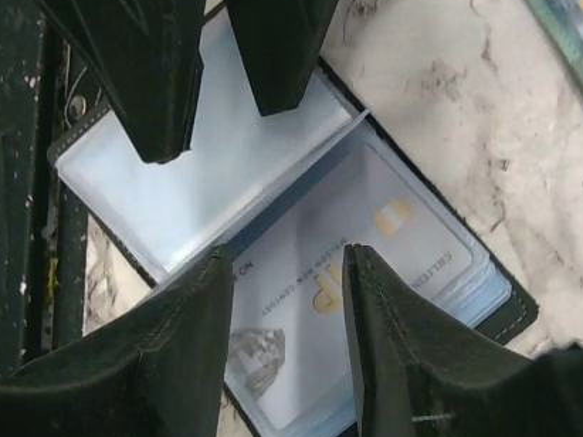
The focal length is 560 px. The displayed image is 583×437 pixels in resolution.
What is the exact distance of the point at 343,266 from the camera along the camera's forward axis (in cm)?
18.4

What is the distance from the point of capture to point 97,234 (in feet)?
0.74

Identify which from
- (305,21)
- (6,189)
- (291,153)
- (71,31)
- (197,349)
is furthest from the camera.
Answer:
(6,189)

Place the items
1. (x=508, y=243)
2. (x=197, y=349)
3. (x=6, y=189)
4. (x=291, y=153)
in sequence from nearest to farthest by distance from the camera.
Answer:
(x=197, y=349) < (x=508, y=243) < (x=291, y=153) < (x=6, y=189)

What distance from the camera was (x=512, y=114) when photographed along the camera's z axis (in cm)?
18.7

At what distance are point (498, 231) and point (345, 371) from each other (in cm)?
6.9

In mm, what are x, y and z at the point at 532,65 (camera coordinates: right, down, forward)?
(83, -53, 186)

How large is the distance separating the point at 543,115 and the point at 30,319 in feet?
0.71

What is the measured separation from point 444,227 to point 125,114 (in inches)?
4.06

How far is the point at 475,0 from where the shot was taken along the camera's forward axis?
0.630ft

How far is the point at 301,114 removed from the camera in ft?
0.67

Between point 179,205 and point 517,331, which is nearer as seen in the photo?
point 517,331

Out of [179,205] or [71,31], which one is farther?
[179,205]

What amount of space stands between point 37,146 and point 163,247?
0.08 metres

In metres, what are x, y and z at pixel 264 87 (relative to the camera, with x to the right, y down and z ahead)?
(-0.009, -0.043, 0.180)

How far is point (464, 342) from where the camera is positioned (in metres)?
0.08

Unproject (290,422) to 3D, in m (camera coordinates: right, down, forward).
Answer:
(0.000, 0.067, 0.186)

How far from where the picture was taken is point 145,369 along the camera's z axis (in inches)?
2.99

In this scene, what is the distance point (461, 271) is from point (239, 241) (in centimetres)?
7.7

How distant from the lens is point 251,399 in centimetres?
18.9

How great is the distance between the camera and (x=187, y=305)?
0.10 m

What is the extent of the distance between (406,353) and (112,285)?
0.17 meters

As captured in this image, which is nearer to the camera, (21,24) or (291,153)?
(291,153)
